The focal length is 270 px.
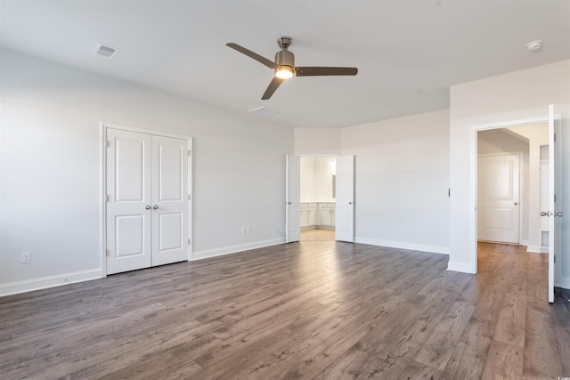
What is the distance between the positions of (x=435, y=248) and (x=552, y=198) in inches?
108

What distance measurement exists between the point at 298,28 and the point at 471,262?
13.1 feet

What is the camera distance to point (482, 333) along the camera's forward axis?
2.36 m

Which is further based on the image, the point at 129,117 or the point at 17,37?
the point at 129,117

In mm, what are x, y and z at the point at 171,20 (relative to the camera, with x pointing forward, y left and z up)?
(2652, 1096, 1634)

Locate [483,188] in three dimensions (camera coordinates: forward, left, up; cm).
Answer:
(694, -501, 5)

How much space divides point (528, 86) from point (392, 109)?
214cm

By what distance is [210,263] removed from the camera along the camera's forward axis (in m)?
4.70

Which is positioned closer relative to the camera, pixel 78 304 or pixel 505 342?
pixel 505 342

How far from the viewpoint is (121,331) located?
2.40 m

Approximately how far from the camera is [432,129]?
5605mm

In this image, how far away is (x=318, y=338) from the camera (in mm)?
2275

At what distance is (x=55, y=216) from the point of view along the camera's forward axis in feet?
11.5

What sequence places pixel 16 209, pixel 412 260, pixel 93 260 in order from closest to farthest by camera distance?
pixel 16 209
pixel 93 260
pixel 412 260

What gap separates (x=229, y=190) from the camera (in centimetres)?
553

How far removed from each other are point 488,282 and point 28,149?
6.10m

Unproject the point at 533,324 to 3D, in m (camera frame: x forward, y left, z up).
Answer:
(2.51, -2.28, -1.23)

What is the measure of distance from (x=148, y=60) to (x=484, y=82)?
463cm

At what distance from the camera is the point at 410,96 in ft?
15.4

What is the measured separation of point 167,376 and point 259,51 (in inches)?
125

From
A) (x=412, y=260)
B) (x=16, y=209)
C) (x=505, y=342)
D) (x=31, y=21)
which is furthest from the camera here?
(x=412, y=260)

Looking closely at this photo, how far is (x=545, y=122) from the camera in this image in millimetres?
3576

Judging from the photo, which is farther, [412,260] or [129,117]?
[412,260]
